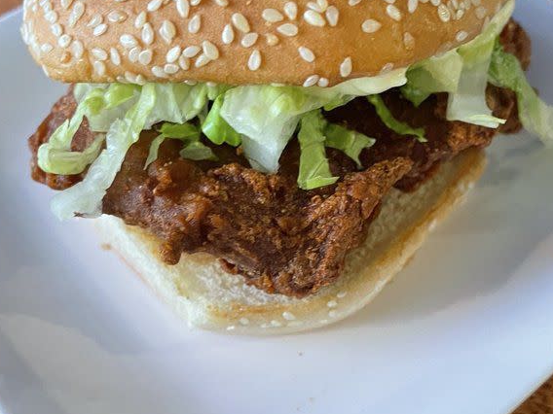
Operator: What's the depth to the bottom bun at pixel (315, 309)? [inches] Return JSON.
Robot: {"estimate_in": 10.9}
